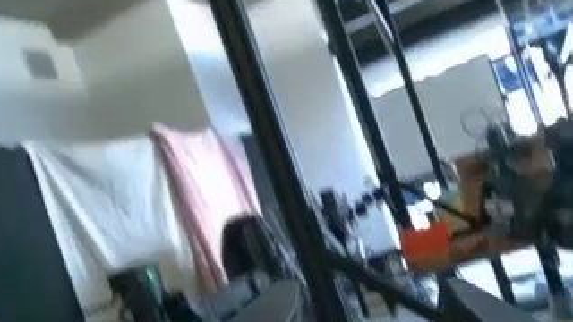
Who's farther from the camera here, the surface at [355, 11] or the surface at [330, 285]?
It would be the surface at [355, 11].
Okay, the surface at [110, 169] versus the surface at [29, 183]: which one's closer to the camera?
That would be the surface at [29, 183].
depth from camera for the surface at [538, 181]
Approximately 0.53 metres.
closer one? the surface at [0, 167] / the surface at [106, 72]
the surface at [0, 167]
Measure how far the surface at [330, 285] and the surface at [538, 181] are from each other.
Around 0.33 metres, point to point.
